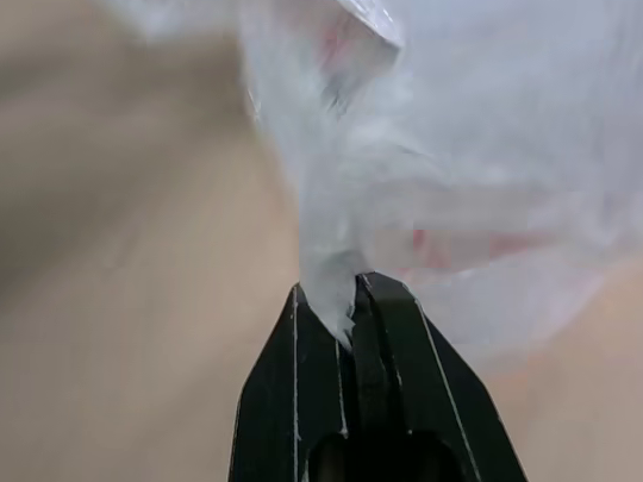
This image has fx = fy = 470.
Find the depth of the point at (264, 398). Report lengths in millimetres. No need to be exact.
60 millimeters

Tell me the distance between the camera and the point at (431, 370). Report lengths in millimetres. No need to be exact.
64 millimeters

Give me the direct distance from the point at (404, 350) to the point at (348, 388). Report lengths in millimetres. No need to be exact.
9 millimeters

Tell me how far it is between the point at (320, 329) and the point at (264, 398). Report lengths in millimetres. No need to be exact.
14 millimeters

what's the real distance the point at (431, 370) to the point at (247, 405)
Report lengths in millimetres. No need to be exact.
25 millimeters

Tell me if the point at (320, 329) is nearer to the camera than 30 millimeters.
no

What's the z-distance of the point at (404, 350) from the camera? Report lengths in millimetres. No need to be exact.
66 millimeters

